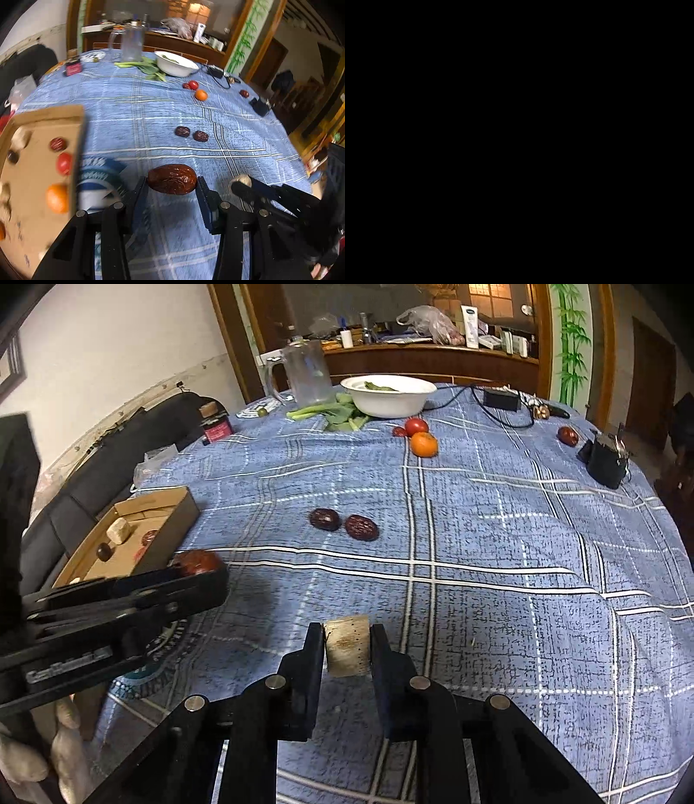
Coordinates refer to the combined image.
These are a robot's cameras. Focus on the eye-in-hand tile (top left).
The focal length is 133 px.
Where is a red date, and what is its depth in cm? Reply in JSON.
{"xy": [172, 182], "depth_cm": 10.7}
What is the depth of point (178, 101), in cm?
28.3
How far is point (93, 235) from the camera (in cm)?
5.7
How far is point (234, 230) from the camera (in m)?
0.053
